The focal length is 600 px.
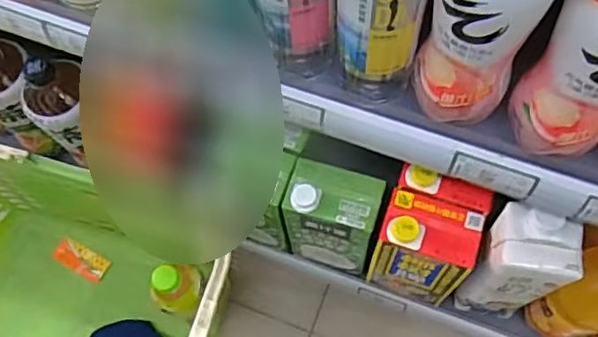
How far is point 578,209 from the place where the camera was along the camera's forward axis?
450mm

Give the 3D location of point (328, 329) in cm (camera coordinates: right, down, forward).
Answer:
(4.2, 23.1, 86.2)

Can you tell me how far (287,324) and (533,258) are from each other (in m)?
0.415

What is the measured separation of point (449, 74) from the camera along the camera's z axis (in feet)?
1.281

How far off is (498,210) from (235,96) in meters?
0.289

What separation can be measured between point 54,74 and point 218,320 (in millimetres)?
401

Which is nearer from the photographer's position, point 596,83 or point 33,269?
point 596,83

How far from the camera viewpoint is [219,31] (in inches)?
23.74

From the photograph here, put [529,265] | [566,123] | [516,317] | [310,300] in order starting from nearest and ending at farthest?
1. [566,123]
2. [529,265]
3. [516,317]
4. [310,300]

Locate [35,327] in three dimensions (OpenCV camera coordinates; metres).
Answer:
(-0.383, 0.232, 0.875)

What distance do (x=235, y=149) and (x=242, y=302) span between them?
0.287 metres

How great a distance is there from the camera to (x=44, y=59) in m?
0.672

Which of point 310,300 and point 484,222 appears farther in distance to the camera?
point 310,300

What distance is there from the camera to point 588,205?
17.43 inches

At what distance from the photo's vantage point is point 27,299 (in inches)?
34.96

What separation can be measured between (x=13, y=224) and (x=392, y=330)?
59.7 centimetres

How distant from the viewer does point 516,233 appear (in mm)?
543

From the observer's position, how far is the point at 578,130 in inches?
15.38

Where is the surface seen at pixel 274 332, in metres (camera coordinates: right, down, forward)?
(-0.034, 0.231, 0.849)

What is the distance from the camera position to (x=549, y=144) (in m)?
0.408

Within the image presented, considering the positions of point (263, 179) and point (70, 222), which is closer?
point (263, 179)

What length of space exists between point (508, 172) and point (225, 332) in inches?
20.74

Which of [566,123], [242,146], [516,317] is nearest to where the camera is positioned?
[566,123]
